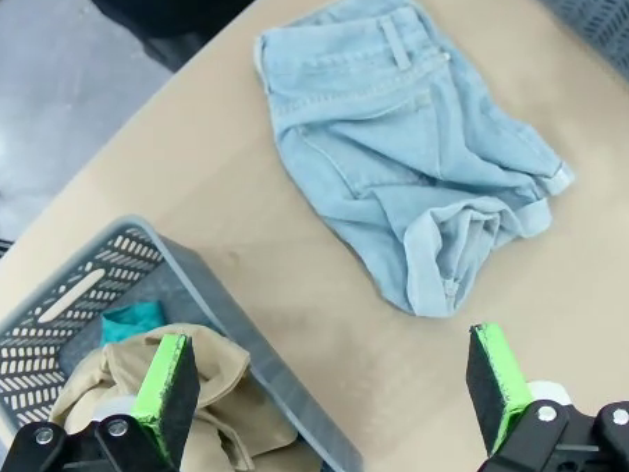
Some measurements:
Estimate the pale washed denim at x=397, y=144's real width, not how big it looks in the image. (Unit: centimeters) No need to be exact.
Just about 28 cm.

